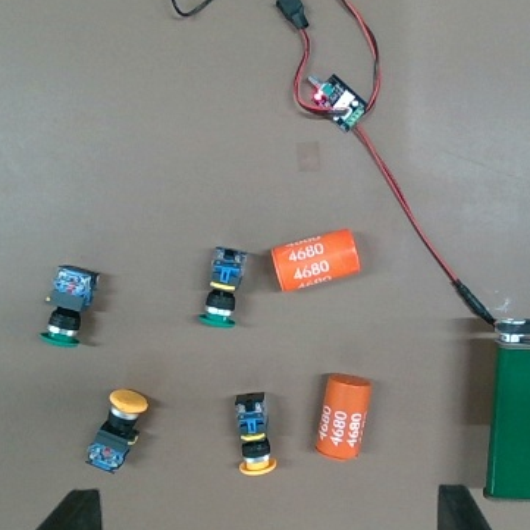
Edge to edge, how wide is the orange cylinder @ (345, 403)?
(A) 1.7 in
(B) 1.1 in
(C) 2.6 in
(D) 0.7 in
(A) 1.7 in
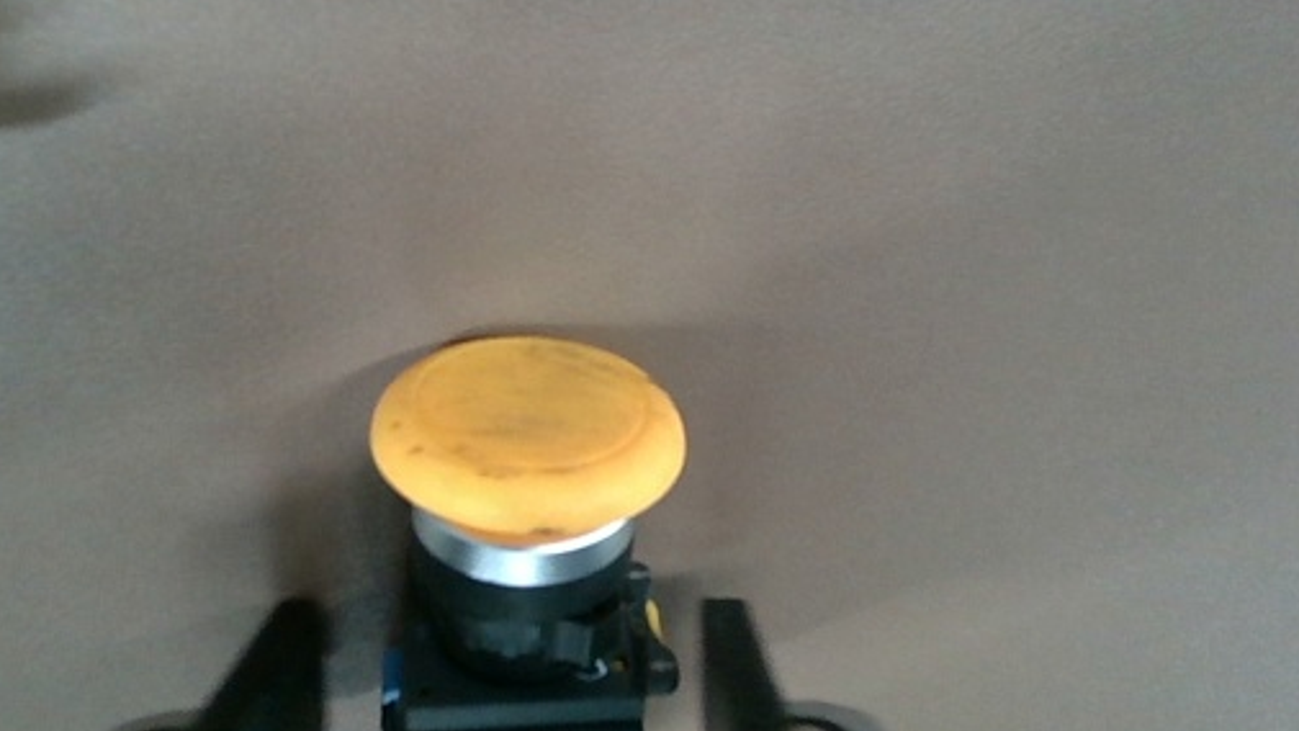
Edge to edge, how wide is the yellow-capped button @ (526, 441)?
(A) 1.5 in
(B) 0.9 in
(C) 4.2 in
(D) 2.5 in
(A) 1.5 in
